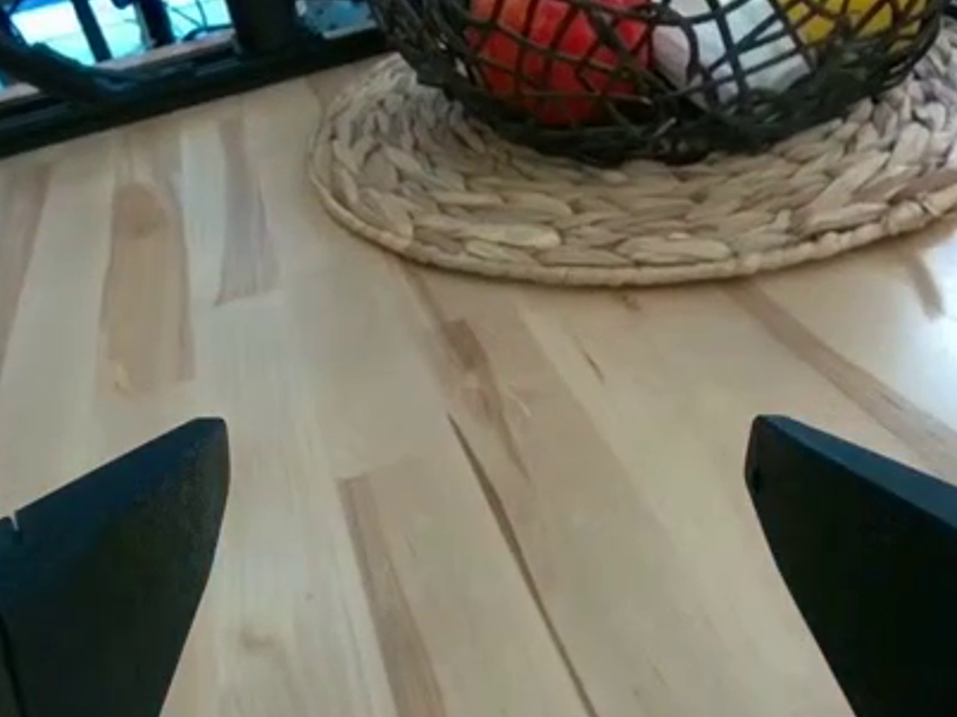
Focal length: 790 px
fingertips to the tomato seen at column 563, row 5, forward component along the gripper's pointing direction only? 9.4 in.
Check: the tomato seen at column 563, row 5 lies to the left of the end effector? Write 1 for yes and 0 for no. 0
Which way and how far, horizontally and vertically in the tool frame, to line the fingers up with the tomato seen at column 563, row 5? 1.5 in to the right, 2.8 in up.
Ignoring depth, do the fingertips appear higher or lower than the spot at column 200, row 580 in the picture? Higher.
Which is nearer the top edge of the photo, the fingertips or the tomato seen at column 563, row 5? The tomato seen at column 563, row 5.
